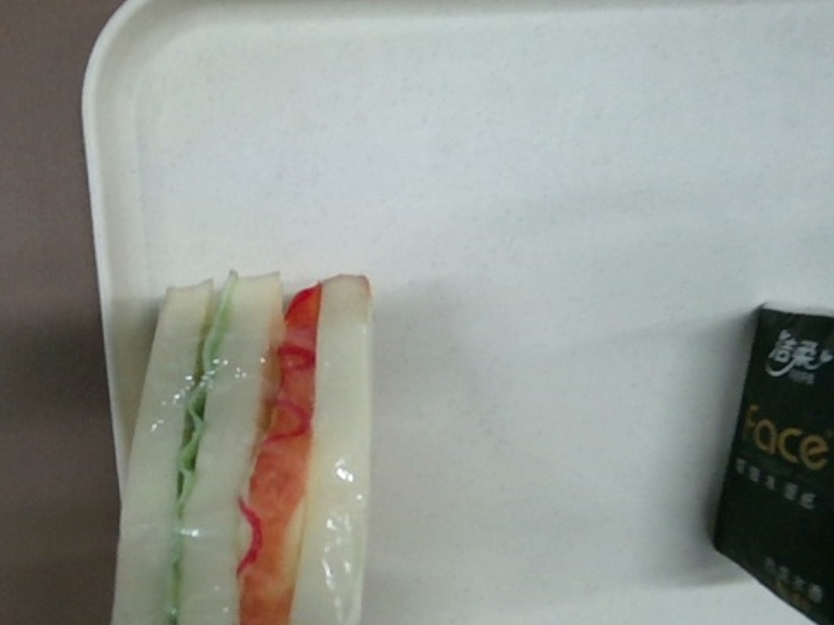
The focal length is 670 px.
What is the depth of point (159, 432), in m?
0.13
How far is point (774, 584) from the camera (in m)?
0.17
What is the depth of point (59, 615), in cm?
20.5
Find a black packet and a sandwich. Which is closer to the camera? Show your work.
Black packet: pixel (805, 463), depth: about 16.4 cm
Sandwich: pixel (246, 532), depth: about 12.2 cm
Comparison: 12.2 < 16.4
Closer: sandwich
